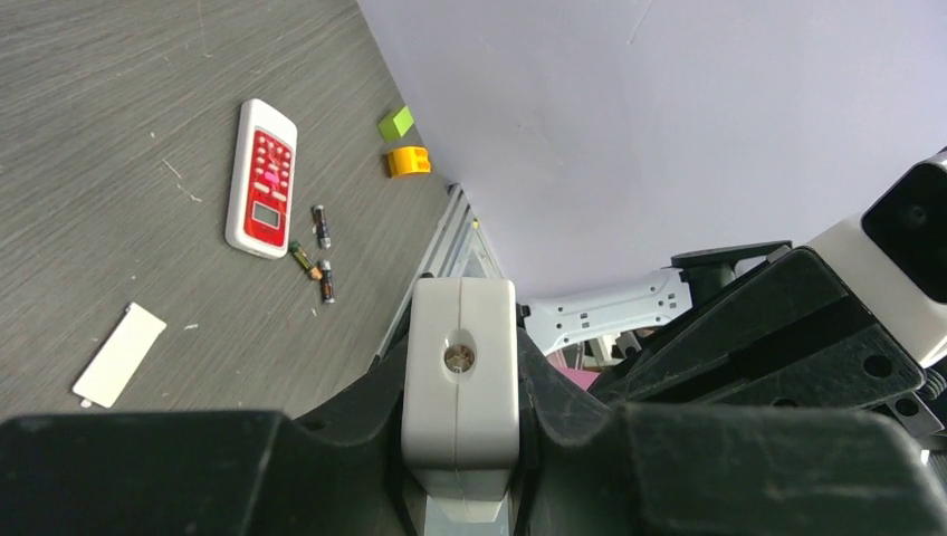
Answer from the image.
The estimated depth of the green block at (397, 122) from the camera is 0.612 m.
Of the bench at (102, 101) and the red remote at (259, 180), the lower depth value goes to the bench.
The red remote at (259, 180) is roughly 0.054 m across.
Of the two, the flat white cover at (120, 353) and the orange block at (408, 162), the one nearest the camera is the flat white cover.
